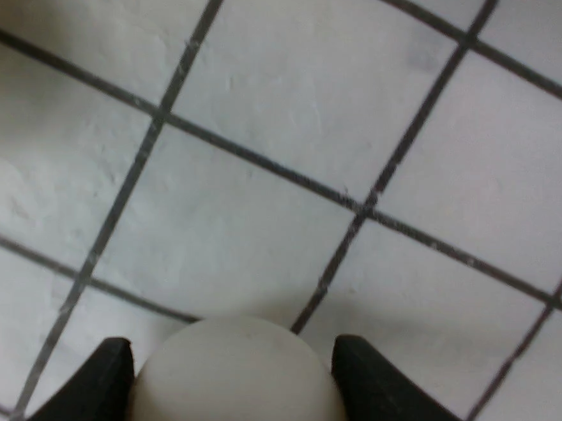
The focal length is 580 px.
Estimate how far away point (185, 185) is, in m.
0.119
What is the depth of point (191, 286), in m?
0.124
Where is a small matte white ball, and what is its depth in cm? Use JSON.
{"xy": [237, 391], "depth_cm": 9.3}
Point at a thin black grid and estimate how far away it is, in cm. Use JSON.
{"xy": [425, 15], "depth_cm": 11.5}
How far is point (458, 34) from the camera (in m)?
0.116
